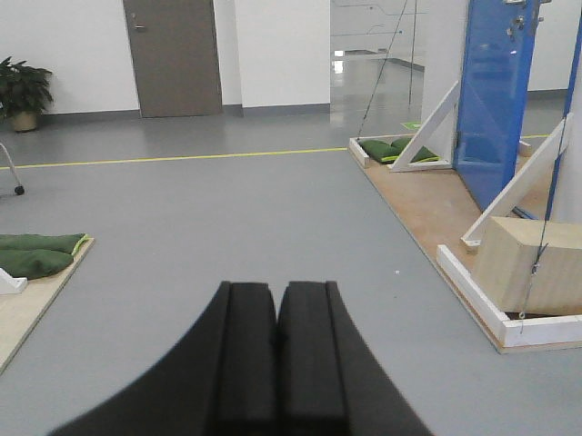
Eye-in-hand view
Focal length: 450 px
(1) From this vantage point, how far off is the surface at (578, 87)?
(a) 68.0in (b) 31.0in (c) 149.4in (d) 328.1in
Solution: a
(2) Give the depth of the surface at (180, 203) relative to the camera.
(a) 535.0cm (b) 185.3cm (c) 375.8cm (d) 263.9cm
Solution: d
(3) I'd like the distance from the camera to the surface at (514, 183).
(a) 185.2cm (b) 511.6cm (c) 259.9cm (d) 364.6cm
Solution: a
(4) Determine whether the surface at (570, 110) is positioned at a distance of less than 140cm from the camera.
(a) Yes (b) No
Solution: b
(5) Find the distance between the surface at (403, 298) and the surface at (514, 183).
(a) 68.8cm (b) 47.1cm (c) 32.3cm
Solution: a
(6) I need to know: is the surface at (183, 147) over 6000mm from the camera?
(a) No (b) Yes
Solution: a
